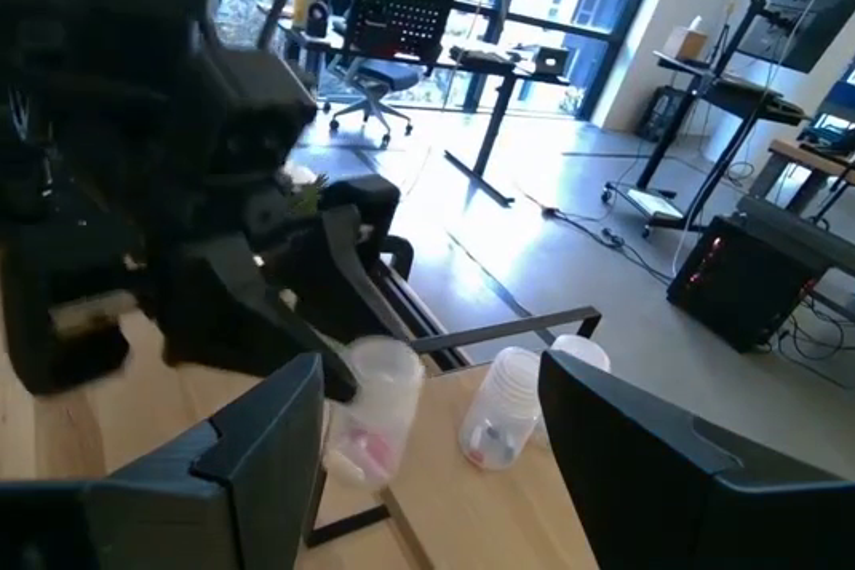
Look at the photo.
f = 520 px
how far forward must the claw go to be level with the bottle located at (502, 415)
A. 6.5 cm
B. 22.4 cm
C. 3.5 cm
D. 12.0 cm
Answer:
D
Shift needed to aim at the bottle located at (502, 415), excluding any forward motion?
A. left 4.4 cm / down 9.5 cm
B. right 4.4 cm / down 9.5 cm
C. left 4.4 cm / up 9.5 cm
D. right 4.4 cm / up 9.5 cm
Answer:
B
